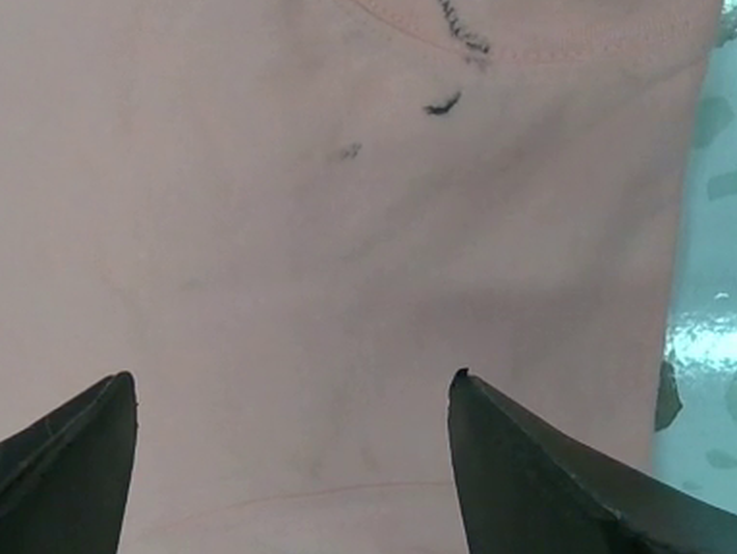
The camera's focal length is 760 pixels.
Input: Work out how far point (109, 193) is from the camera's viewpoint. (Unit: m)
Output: approx. 0.246 meters
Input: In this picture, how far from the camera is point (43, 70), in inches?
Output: approx. 9.6 inches
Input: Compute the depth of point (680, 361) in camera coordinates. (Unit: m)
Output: approx. 0.213 meters
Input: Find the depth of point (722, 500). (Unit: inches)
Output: approx. 8.6 inches
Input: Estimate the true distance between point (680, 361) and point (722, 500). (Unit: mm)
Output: approx. 42 millimeters
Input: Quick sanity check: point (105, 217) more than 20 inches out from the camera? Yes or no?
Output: no
